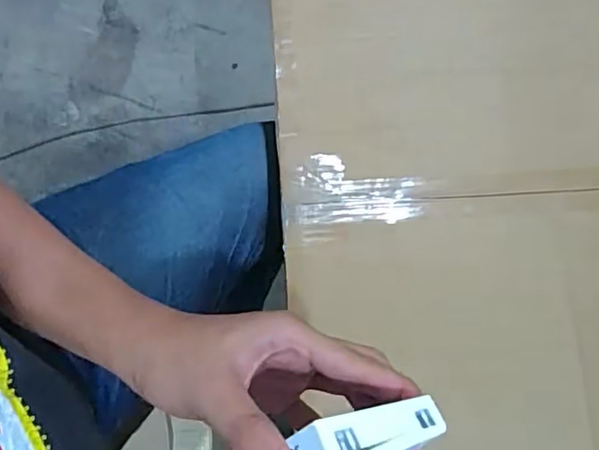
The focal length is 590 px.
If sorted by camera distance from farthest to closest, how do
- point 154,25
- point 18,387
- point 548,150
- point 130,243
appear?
point 154,25 → point 548,150 → point 130,243 → point 18,387

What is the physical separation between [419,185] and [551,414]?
0.25 metres

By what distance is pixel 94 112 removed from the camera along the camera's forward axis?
141.2 centimetres

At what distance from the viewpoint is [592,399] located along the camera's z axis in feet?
1.81

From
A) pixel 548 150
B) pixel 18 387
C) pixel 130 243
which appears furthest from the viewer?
pixel 548 150

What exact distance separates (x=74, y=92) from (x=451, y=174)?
1.12 m

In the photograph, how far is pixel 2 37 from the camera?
1486 mm

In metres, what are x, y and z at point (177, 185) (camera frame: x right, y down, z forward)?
(-0.124, -0.038, 0.597)

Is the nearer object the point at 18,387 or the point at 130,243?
the point at 18,387

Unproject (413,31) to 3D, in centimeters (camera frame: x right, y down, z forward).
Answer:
(12.0, -20.3, 65.0)

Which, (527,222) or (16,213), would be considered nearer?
(16,213)

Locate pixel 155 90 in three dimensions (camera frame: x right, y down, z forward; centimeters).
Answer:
(-34.6, -31.5, 142.6)

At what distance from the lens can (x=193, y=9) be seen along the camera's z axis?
149.7 cm

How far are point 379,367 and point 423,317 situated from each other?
11.41 inches

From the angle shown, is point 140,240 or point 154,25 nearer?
point 140,240

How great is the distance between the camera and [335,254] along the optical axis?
1.895 feet

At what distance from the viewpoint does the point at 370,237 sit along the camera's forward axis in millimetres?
582

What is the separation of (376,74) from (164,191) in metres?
0.25

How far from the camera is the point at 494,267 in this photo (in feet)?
1.92

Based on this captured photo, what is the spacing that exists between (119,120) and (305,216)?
97.3 centimetres

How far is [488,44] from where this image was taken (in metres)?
0.65

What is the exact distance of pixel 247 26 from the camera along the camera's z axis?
148.4 cm

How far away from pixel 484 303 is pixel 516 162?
143 millimetres
